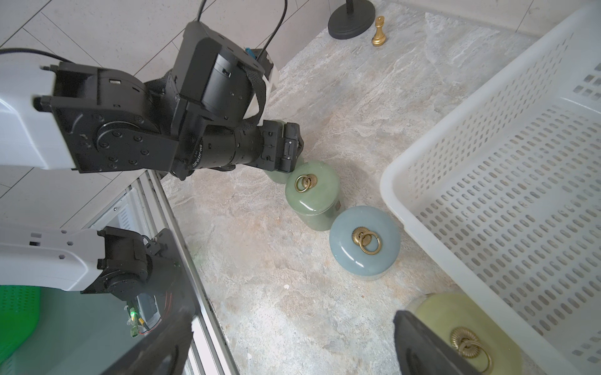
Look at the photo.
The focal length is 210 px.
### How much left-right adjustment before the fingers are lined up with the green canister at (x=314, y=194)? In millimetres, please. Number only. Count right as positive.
+29

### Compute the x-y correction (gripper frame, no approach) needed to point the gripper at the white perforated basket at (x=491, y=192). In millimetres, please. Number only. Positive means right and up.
(+283, -40)

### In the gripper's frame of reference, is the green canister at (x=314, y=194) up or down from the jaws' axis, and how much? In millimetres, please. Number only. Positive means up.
-40

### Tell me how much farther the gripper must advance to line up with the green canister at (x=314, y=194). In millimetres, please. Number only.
201

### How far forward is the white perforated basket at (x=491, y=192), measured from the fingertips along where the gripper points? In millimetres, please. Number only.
212

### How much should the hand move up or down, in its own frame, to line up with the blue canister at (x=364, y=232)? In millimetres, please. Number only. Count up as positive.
-57

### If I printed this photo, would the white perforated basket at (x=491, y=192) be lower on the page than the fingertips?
no

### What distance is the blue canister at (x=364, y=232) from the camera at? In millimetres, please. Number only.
247

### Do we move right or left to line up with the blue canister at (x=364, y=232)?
right

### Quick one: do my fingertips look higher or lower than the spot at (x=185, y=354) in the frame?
higher

